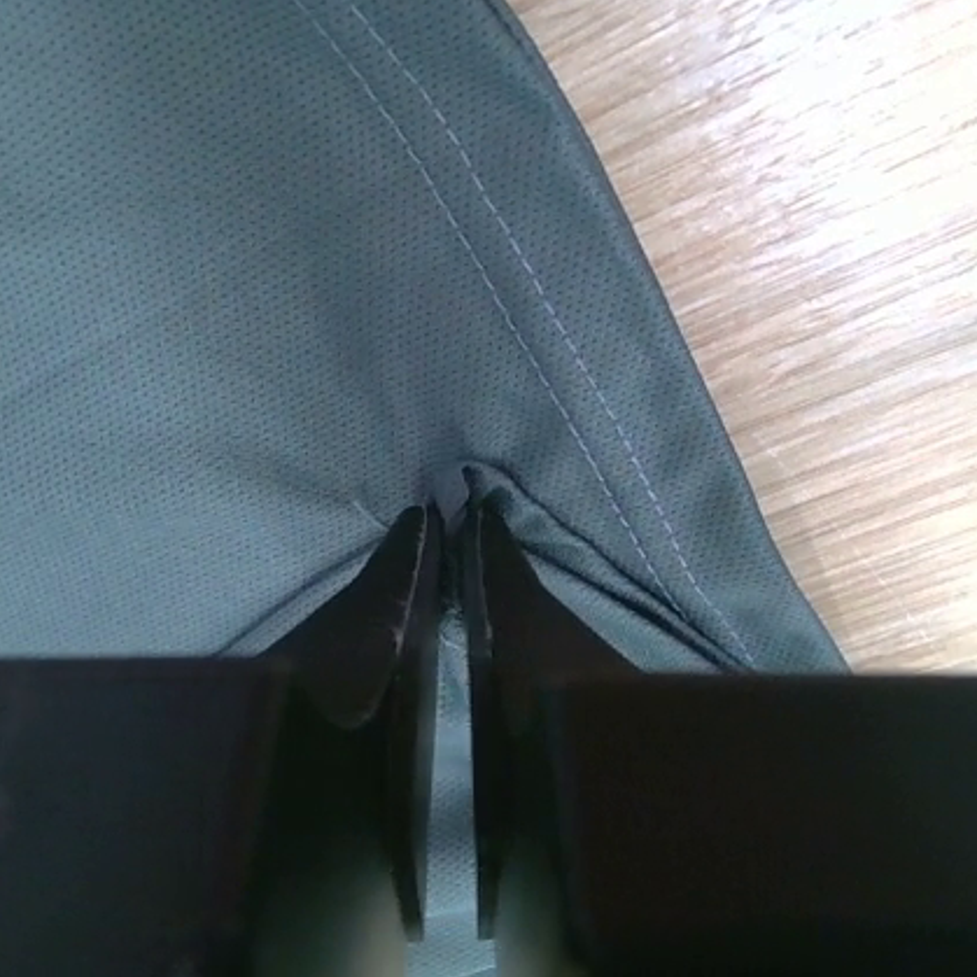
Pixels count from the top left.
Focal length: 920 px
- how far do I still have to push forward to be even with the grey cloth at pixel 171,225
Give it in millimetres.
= 23
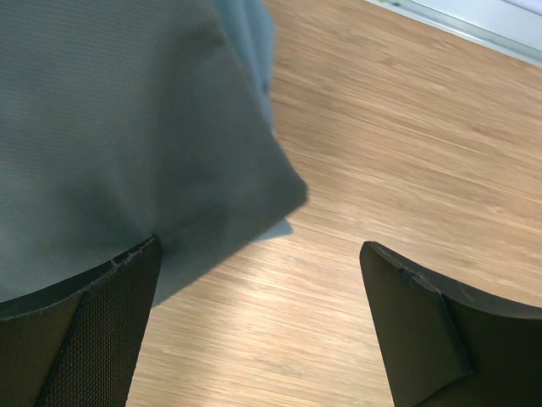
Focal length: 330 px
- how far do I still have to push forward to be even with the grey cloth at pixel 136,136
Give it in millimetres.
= 23
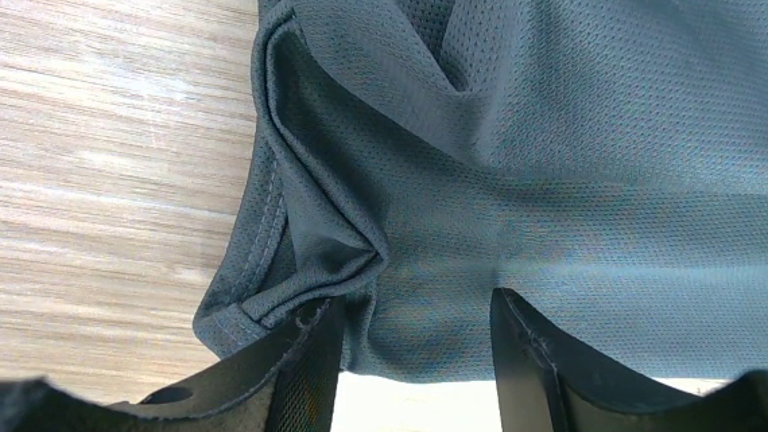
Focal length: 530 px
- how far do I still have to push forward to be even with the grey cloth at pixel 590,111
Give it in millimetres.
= 15
